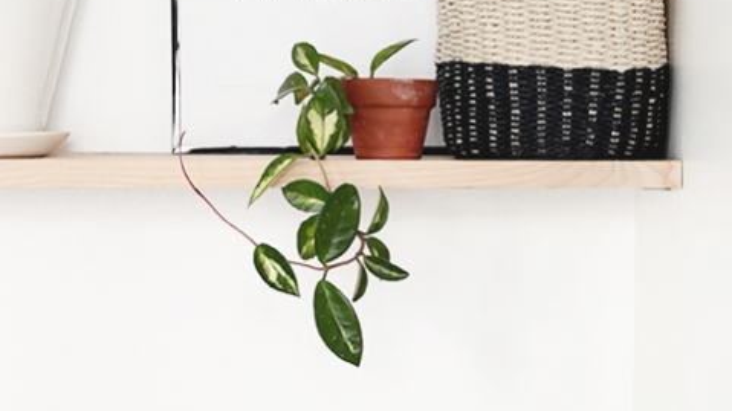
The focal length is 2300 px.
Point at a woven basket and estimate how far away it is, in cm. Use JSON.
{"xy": [552, 57], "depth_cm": 183.9}
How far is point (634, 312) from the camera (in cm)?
198.8
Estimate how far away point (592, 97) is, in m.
1.840
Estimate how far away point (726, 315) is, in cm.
174.6
